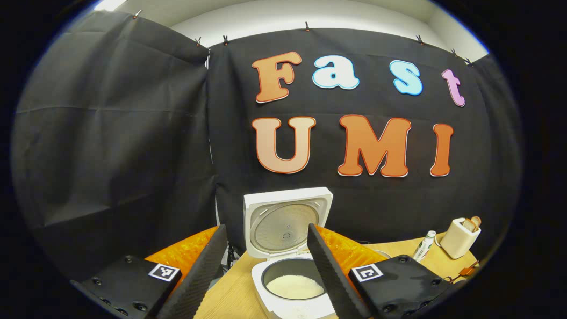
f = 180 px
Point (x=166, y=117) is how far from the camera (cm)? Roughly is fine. Roughly 65 centimeters.
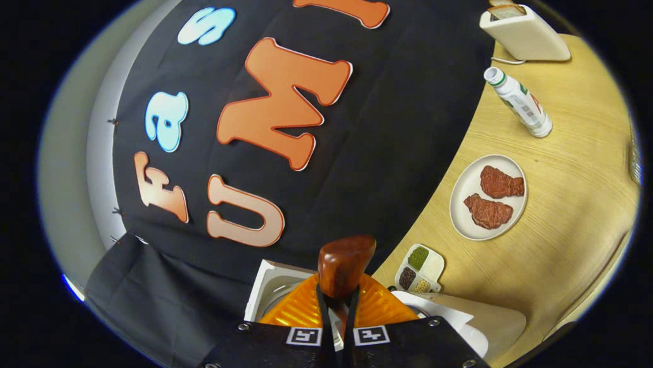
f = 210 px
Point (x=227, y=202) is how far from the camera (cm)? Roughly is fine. Roughly 65 centimeters.
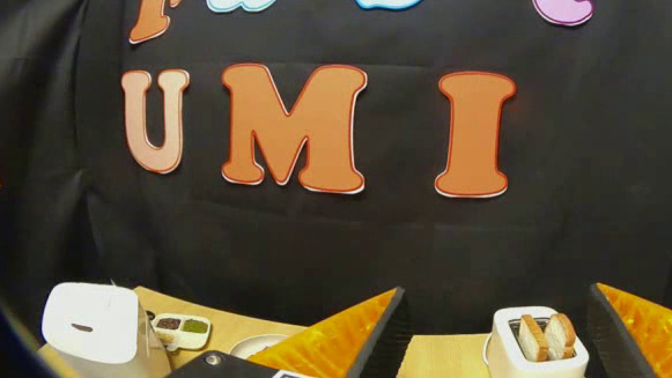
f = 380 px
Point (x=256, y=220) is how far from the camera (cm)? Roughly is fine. Roughly 93 centimeters.
